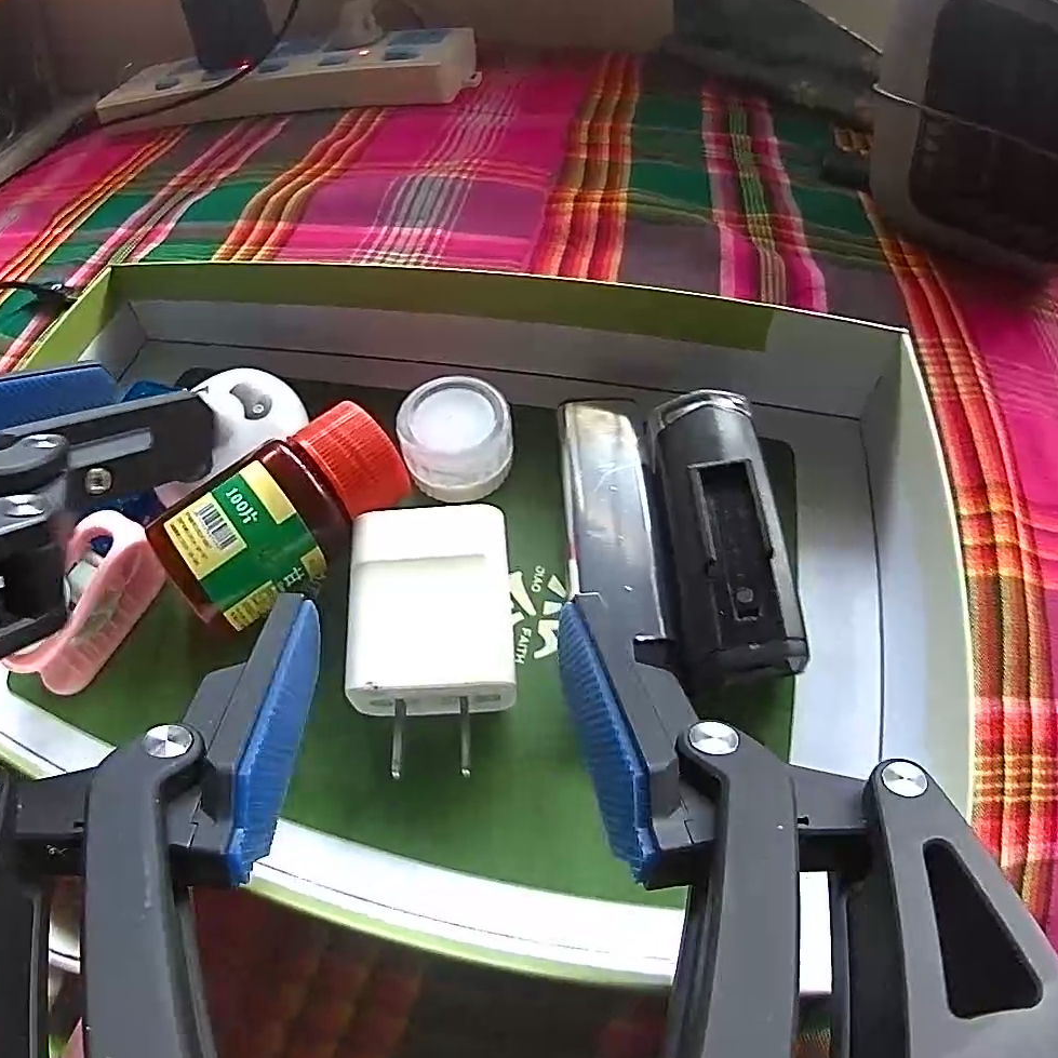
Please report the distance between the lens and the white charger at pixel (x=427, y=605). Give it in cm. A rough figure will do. 13 centimeters
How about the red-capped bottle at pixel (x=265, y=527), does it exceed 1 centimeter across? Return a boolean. True
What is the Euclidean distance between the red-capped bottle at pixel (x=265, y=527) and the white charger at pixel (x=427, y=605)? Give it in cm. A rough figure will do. 4 centimeters
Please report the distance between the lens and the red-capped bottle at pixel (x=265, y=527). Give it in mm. 134 millimeters
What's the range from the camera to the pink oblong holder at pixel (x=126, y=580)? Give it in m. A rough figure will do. 0.15 meters
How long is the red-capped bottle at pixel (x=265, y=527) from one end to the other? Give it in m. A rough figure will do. 0.06 meters
